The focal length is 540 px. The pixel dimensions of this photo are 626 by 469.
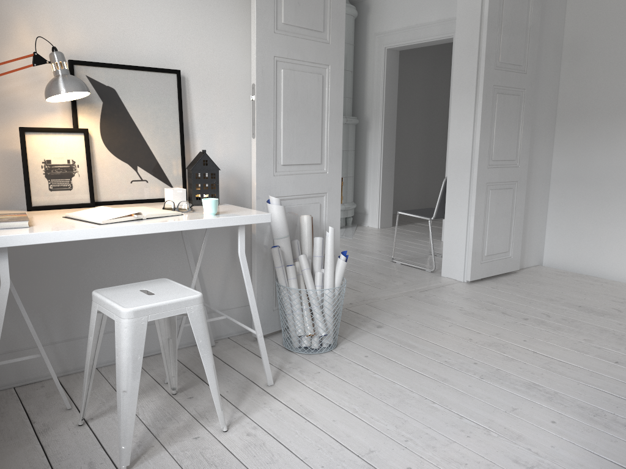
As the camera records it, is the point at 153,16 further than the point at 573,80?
No

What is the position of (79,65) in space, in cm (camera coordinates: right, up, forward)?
(-99, 70, 229)

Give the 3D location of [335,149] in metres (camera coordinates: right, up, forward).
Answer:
(0.13, 0.48, 3.17)

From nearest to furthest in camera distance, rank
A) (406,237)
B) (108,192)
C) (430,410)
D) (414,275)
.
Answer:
(430,410) < (108,192) < (414,275) < (406,237)

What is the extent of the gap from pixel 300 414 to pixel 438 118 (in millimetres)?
6869

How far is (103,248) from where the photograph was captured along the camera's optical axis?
250 centimetres

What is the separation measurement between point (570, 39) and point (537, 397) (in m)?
3.39

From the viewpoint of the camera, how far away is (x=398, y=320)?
330 cm

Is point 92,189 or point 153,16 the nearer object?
point 92,189

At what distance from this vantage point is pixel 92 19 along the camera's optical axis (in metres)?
2.33

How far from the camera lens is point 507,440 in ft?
6.53

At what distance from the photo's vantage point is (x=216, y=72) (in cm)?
272

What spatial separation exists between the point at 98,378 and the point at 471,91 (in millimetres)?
3139

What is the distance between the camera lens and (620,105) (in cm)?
424

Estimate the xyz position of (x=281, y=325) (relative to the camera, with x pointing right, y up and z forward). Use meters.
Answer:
(-0.17, -0.49, 2.87)

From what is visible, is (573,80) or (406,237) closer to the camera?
(573,80)

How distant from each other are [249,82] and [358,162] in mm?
4129

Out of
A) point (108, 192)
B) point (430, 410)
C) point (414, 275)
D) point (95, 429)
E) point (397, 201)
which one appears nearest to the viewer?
point (95, 429)

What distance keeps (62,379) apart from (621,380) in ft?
8.37

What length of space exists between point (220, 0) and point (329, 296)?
156 centimetres

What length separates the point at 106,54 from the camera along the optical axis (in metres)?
2.39

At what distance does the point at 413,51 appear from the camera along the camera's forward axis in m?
7.74

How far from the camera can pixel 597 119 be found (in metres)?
4.39
